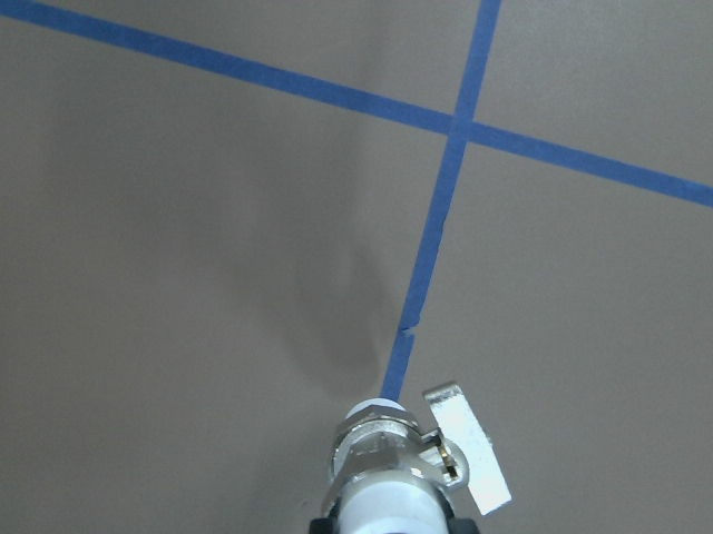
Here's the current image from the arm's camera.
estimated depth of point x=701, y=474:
28.1 centimetres.
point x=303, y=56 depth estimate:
24.8 centimetres.
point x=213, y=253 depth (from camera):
25.4 centimetres.
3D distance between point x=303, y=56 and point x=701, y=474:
30.5 centimetres.
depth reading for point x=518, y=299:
26.5 centimetres.
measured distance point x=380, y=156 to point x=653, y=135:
13.9 centimetres.
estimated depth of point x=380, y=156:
25.4 centimetres.
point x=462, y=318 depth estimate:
26.5 centimetres.
